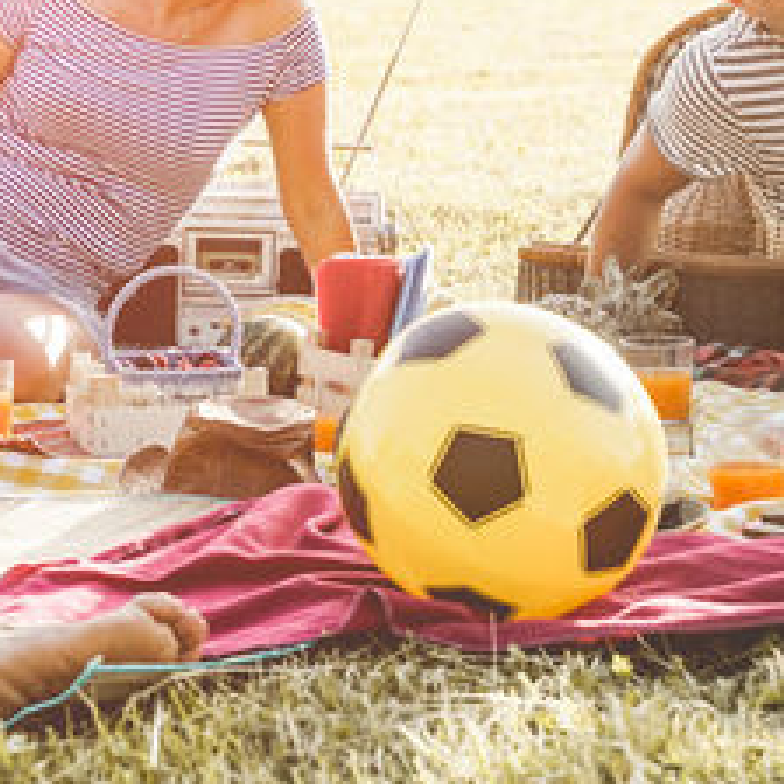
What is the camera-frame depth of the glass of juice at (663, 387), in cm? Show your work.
Edge pixels: (677, 336), (676, 457)
Real size across the line of sight ≈ 27.1 cm
Apparent size = sqrt((677 - 676)^2 + (457 - 336)^2) = 121 px
Focal length ≈ 1950 px
Distance = focal length * real size / apparent size = 1950 * 27.1 / 121 = 436.7 cm
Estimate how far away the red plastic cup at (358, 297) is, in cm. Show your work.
Edge pixels: (348, 254), (348, 351)
Real size across the line of sight ≈ 22.1 cm
Apparent size = 351 - 254 = 97 px
Distance = focal length * real size / apparent size = 1950 * 22.1 / 97 = 444.3 cm
